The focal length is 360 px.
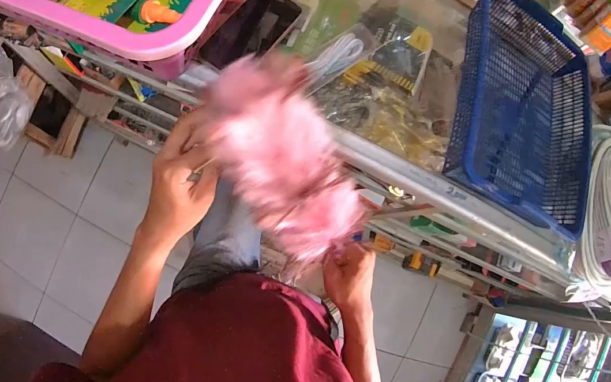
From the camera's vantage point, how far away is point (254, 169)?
297 millimetres

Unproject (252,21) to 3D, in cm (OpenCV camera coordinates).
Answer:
(-7.5, -25.9, 49.4)

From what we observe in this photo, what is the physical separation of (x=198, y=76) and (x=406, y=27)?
0.443 meters

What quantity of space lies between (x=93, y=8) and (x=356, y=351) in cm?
54.3

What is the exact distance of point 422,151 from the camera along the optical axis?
623 millimetres

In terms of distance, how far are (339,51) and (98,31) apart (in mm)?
257

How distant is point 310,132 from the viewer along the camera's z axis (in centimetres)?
31.0

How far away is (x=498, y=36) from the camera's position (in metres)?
0.487

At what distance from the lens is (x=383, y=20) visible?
0.628 meters

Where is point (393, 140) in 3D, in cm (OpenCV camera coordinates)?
(15.7, -8.6, 61.0)

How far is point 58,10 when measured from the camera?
238 mm

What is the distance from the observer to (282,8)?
0.541 m

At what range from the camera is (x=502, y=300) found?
1.322 m

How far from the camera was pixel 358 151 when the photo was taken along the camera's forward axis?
42.7cm

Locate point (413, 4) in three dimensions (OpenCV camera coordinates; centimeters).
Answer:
(29.6, -46.2, 78.8)
